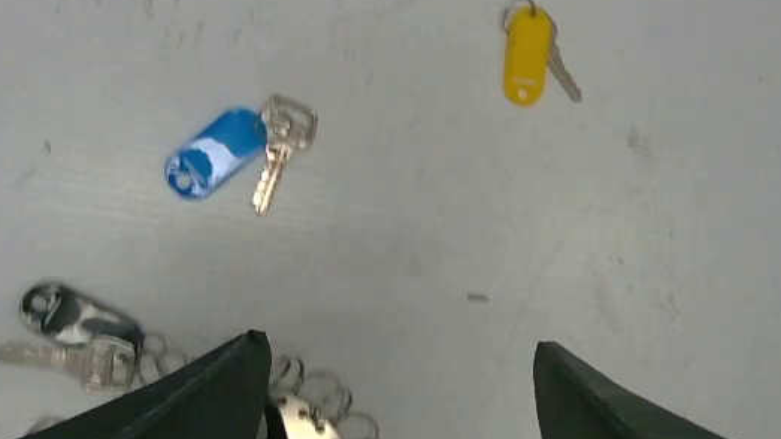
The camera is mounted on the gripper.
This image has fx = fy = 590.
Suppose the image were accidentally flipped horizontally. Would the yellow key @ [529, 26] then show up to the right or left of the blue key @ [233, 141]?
Left.
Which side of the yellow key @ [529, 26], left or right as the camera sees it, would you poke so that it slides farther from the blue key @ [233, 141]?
Left.
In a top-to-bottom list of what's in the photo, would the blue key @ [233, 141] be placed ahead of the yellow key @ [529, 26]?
No.
